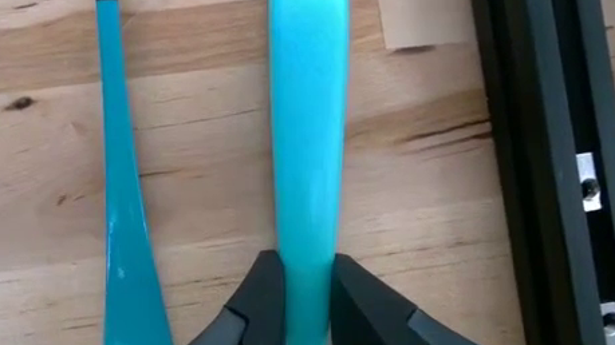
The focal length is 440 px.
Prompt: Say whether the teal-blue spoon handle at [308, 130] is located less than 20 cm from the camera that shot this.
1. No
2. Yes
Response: 2

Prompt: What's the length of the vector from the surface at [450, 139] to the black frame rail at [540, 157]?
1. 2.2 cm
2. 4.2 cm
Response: 1

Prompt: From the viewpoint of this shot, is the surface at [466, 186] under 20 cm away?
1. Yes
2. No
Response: 1

